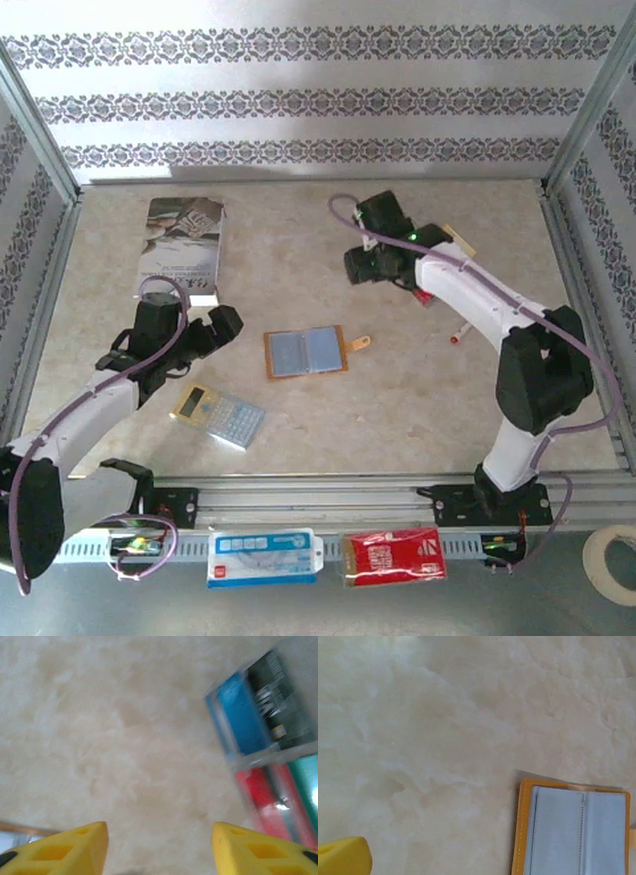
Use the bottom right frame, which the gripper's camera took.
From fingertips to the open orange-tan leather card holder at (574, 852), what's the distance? around 166 mm
